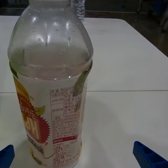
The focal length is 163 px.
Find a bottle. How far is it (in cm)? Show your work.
Position in the image: (49, 80)
Edge pixels: (11, 71), (90, 71)
Size in the image = 90 - 11 = 79 px
Actual size ≈ 5.9 cm
Depth = focal length × actual size / size in the image = 163 × 5.9 / 79 = 12.2 cm
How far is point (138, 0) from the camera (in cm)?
440.1
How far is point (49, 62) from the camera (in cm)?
10.5
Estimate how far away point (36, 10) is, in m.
0.10
